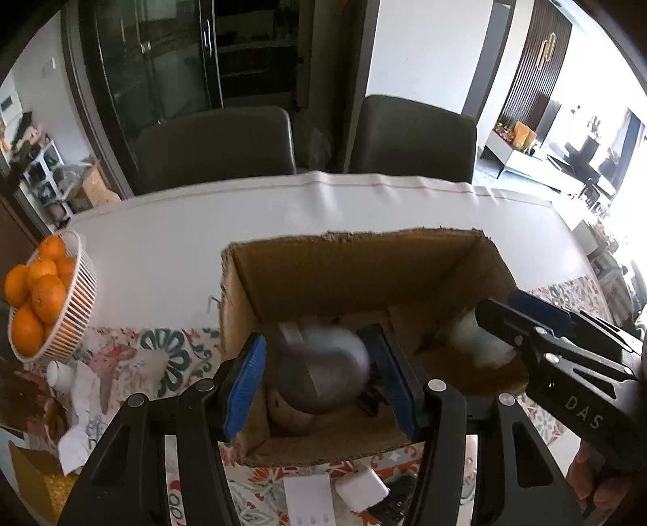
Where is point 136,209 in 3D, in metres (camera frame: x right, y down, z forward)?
(-0.376, -0.134, 0.391)

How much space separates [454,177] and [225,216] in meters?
0.628

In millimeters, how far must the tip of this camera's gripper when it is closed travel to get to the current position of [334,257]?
80

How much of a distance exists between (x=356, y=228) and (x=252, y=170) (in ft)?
0.813

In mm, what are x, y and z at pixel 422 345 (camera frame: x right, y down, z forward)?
(122, 85, 274)

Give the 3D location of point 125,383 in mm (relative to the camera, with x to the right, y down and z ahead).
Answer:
(-208, 115, 184)

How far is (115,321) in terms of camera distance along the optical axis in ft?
0.890

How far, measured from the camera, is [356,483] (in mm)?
180

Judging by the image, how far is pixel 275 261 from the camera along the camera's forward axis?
187 mm

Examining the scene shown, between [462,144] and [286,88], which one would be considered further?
[286,88]

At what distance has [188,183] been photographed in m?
0.450

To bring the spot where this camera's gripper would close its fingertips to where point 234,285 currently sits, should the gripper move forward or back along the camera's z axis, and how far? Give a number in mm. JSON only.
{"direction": "forward", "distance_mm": 37}

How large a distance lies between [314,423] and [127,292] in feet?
1.071

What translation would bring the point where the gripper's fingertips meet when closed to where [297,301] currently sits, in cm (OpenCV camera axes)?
(-2.3, -0.9, 11.6)

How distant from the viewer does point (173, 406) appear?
0.066m

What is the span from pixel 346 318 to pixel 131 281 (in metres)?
0.332

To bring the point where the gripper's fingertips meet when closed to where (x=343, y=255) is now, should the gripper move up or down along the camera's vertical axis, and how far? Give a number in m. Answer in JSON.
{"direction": "up", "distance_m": 0.050}

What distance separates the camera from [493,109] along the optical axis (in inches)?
65.63

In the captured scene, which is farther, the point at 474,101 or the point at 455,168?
the point at 474,101

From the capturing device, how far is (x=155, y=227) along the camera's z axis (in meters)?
0.367

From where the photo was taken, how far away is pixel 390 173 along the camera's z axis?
618 mm

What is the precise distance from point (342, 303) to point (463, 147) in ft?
2.081

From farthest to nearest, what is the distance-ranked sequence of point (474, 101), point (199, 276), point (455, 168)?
point (474, 101), point (455, 168), point (199, 276)

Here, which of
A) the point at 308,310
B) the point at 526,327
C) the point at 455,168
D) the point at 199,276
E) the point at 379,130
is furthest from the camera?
the point at 455,168

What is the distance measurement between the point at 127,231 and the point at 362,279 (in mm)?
433

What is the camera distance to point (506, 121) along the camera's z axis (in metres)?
1.626

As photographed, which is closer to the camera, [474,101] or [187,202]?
[187,202]
